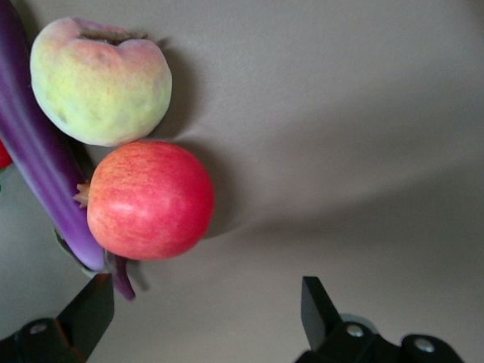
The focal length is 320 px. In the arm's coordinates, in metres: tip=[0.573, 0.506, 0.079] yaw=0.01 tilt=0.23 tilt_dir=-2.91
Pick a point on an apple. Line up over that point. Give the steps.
Apple: pixel (101, 79)
Where the gripper would land: (240, 227)
Error right in the image ≈ -0.059 m
Error up in the image ≈ 0.104 m
Image right, in the arm's axes = (cos(yaw), sin(yaw)) = (cos(0.01), sin(0.01)) = (1.000, 0.010)
Image up, in the arm's axes = (-sin(yaw), cos(yaw)) = (-0.010, 1.000)
Move = error right · image right + error up · image up = -0.059 · (1.000, 0.010) + 0.104 · (-0.010, 1.000) = (-0.060, 0.103) m
New position = tip + move = (0.573, 0.506) + (-0.060, 0.103) = (0.513, 0.609) m
Length of the move = √((-0.060)² + 0.103²) = 0.119 m
Already lined up (within 0.02 m)? 0.119 ≥ 0.02, so no
